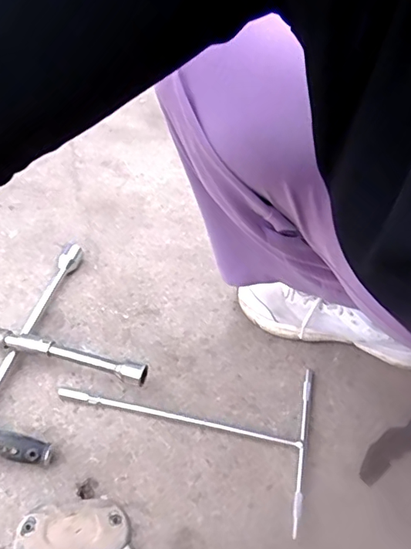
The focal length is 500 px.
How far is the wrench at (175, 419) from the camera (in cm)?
59.2
